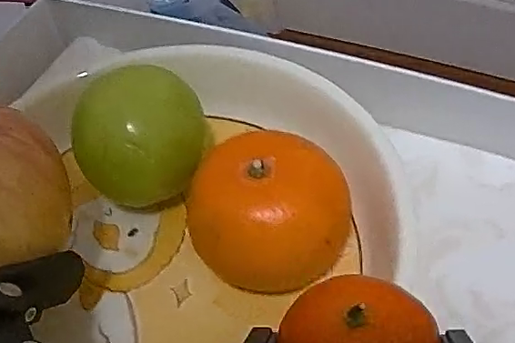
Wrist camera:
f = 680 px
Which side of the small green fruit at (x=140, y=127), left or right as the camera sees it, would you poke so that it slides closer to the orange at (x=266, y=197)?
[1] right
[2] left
[2]
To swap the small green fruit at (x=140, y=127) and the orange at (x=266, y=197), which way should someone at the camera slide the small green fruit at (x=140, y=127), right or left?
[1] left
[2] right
[2]
